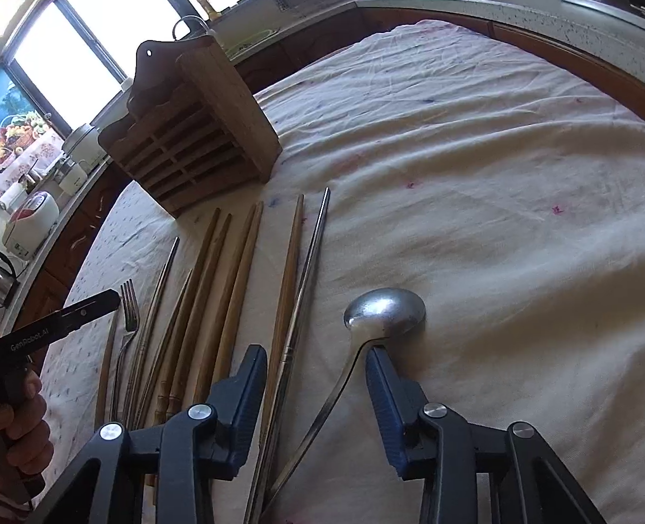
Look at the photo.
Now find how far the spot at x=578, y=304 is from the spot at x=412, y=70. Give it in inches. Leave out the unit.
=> 12.2
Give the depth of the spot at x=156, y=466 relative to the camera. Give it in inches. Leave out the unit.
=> 2.3
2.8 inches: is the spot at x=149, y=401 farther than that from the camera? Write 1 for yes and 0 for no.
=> 1
